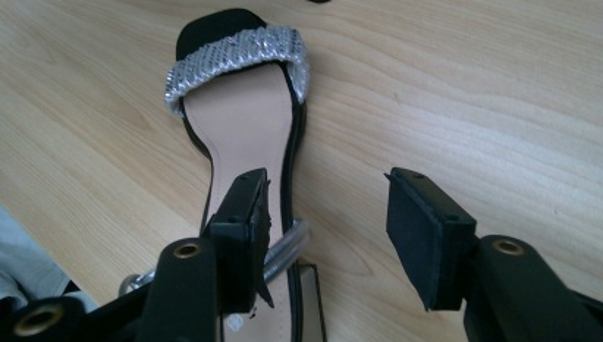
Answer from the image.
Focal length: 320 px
[request] In this photo, does the surface at (269, 124) lie less than 4 inches from the point the shot was taken from?
[A] Yes
[B] No
[reply] [B] No
[request] how much further back is the surface at (50, 75) compared to the surface at (96, 190)
[A] 2.1 inches
[B] 4.3 inches
[C] 1.0 inches
[reply] [A] 2.1 inches
[request] Distance of the surface at (269, 124) relative to the surface at (305, 19)?
[A] 12.5 inches
[B] 2.0 inches
[C] 3.7 inches
[D] 6.8 inches
[reply] [C] 3.7 inches
[request] The surface at (47, 248): more than 20 inches from the lens or not?
[A] Yes
[B] No
[reply] [B] No
[request] How far is the surface at (128, 150) from me, looking through this camera?
[A] 20.0 inches
[B] 41.2 inches
[C] 4.7 inches
[D] 9.7 inches
[reply] [D] 9.7 inches
[request] Along the viewing direction, how far away is the surface at (256, 9)?
[A] 4.5 inches
[B] 9.9 inches
[C] 2.1 inches
[reply] [B] 9.9 inches
[request] Length of the straight line joining the surface at (50, 75) and the surface at (96, 190)?
[A] 5.5 inches
[B] 3.3 inches
[reply] [A] 5.5 inches
[request] What distance is the surface at (305, 19) from the camera at?
[A] 2.1 inches
[B] 4.4 inches
[C] 9.3 inches
[D] 1.0 inches
[reply] [C] 9.3 inches
